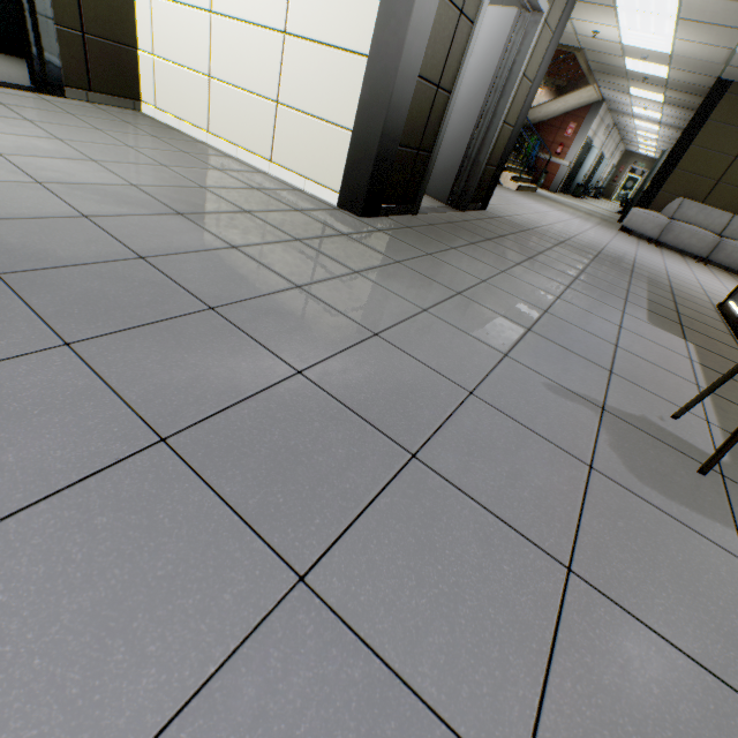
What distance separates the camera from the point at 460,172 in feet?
16.4

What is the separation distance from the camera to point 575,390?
181 cm

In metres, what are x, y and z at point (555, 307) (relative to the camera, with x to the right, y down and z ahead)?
(1.41, -0.47, 2.79)

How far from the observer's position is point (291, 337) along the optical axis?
4.91ft

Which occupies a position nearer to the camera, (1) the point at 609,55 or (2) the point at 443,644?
(2) the point at 443,644

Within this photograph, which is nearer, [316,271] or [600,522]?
[600,522]

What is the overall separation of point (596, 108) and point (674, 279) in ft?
40.2

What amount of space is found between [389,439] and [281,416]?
1.13 feet

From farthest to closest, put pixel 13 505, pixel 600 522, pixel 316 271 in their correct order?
pixel 316 271
pixel 600 522
pixel 13 505

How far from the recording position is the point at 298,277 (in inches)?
77.5

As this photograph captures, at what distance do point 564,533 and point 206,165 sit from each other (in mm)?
3827

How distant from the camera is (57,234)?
1637 millimetres

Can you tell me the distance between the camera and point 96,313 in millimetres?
1283

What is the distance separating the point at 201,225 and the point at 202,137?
276cm

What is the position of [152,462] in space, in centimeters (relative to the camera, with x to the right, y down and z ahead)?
(-52, 23, 90)

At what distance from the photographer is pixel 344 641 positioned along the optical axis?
71cm

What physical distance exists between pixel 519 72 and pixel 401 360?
460cm

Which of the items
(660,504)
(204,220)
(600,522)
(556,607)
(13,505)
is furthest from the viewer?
(204,220)

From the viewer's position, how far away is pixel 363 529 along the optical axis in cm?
91

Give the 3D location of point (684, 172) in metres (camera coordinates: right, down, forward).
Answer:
(7.46, -4.65, 8.73)

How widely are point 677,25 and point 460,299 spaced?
8193 millimetres

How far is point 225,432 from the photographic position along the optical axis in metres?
1.03

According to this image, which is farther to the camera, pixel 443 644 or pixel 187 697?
pixel 443 644
